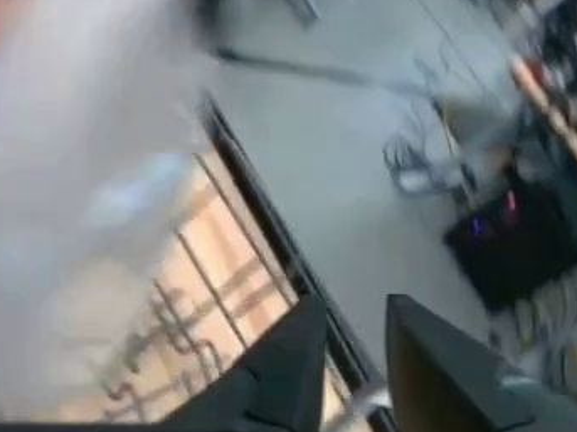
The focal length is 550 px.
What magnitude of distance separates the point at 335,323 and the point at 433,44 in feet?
12.926

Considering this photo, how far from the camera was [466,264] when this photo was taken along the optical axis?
2620 millimetres

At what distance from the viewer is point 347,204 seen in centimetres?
232.9

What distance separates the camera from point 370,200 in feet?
8.060

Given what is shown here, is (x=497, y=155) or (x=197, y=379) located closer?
(x=197, y=379)

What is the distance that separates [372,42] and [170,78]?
3.635 meters

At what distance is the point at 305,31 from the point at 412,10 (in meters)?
1.502

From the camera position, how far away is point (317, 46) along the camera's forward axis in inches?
120.43

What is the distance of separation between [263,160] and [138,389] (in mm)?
1748

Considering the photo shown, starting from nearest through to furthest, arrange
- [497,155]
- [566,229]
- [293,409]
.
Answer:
[293,409], [566,229], [497,155]

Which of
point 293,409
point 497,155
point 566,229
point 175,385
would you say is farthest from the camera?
point 497,155

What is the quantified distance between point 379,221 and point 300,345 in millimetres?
2370

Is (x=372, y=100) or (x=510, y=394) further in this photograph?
(x=372, y=100)

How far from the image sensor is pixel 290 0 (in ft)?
10.508

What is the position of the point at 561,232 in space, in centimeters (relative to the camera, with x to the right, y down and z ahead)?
(119.6, 7.3, 233.9)

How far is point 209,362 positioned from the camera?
1.536ft

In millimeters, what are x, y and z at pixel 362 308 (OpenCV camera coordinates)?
(276, 342, 2005)

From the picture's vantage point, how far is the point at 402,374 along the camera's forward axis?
87 mm

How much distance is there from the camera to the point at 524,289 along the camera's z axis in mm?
2450

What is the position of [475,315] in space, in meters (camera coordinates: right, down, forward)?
(0.857, 0.454, 2.460)

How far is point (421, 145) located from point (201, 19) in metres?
3.070

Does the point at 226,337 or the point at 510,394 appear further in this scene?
the point at 226,337

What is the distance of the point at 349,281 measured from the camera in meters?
2.044
